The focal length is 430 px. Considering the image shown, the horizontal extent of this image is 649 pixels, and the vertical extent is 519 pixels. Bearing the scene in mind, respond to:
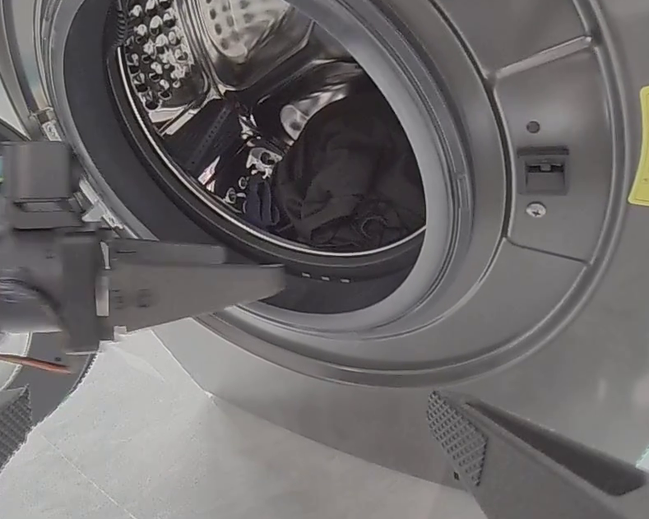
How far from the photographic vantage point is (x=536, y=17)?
0.128 meters

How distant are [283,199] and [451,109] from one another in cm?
28.8

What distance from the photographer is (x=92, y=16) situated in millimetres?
225

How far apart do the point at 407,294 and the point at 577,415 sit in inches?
6.13

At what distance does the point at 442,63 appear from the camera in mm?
158

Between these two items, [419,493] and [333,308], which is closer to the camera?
[333,308]

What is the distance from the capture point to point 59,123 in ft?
0.995

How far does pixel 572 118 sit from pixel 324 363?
12.17 inches

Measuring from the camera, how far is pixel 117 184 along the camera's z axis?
13.70 inches

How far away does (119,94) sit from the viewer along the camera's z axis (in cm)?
33.3

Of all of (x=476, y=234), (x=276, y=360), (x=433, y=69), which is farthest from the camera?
(x=276, y=360)

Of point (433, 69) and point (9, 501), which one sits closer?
point (433, 69)

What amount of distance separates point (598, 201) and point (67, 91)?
13.19 inches

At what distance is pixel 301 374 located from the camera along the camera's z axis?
0.439 m

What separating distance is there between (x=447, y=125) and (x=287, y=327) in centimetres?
25.0

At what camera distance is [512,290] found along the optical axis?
234 mm

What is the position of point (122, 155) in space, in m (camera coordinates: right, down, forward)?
(-0.181, -0.091, 0.348)

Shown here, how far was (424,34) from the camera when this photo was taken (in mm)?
152

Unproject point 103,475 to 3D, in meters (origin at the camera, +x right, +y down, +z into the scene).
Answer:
(-0.346, 0.379, 0.628)

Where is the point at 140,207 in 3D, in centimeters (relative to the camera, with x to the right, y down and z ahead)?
(-16.9, -4.5, 36.9)

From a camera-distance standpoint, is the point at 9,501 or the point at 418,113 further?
the point at 9,501

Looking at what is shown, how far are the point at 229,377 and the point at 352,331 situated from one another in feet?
0.990

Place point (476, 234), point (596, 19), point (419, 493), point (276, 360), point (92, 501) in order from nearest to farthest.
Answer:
point (596, 19) → point (476, 234) → point (276, 360) → point (419, 493) → point (92, 501)
